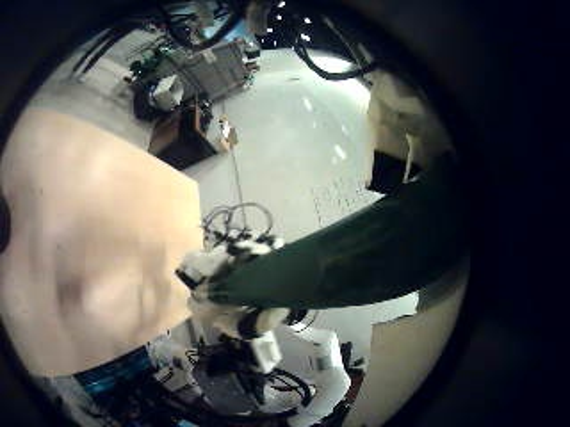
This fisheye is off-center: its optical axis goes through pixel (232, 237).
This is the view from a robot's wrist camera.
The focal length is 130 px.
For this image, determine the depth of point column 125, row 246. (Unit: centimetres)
35.9 centimetres, roughly.

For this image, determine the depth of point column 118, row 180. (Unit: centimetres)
34.7 centimetres, roughly.

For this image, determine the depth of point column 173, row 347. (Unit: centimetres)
36.7 centimetres, roughly.

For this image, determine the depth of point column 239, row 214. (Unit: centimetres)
119.3 centimetres, roughly.

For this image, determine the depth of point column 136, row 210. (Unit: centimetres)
41.4 centimetres, roughly.

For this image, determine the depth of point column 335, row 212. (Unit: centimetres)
86.3 centimetres, roughly.

